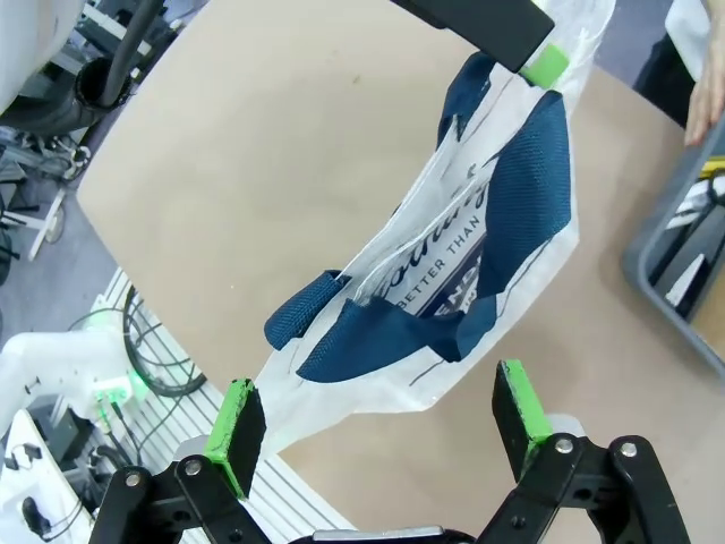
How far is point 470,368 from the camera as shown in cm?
40.1

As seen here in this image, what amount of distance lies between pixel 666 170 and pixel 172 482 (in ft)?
1.637

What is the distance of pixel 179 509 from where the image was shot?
3.38 inches

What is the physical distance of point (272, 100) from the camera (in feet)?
1.651

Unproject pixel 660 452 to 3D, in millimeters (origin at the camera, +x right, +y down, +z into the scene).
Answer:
(299, 164, 301)

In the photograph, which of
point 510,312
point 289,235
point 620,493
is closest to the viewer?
point 620,493

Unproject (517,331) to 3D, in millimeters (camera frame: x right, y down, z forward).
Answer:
(162, 47, 392)

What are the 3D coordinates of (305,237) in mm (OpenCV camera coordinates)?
(-58, -54, 467)

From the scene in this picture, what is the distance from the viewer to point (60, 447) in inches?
27.18

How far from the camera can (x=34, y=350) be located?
50.7 centimetres

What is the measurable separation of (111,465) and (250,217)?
0.577m

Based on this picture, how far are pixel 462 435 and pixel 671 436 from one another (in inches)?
8.67

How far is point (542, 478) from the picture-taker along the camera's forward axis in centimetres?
7.8

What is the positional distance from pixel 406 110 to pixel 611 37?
55.17 inches

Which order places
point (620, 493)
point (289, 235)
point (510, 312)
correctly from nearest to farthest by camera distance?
point (620, 493) → point (510, 312) → point (289, 235)

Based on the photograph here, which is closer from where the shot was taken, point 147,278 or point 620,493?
point 620,493

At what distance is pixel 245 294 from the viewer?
1.581 ft

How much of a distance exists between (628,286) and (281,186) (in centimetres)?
40.3

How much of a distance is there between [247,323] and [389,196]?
22.0 centimetres

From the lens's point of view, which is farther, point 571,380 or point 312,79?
point 312,79

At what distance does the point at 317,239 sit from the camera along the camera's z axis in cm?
46.2

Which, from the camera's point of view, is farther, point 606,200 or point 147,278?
point 147,278

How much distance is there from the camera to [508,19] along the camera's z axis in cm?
11.5
